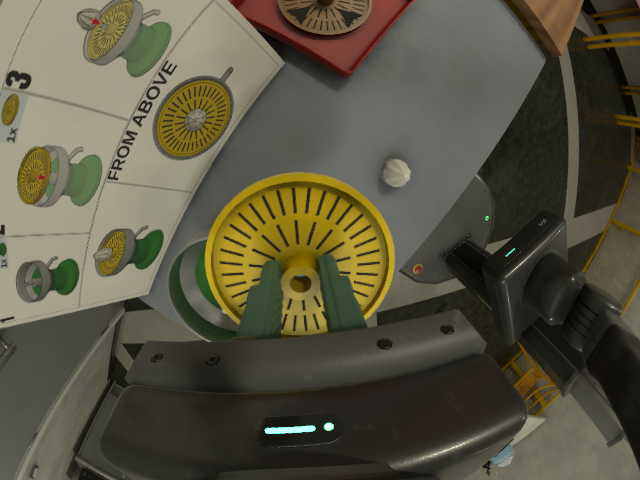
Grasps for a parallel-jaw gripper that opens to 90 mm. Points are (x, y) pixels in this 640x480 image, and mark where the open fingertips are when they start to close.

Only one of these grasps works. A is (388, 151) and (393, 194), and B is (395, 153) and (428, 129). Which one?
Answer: A

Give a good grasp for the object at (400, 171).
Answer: [[374, 174], [412, 169]]

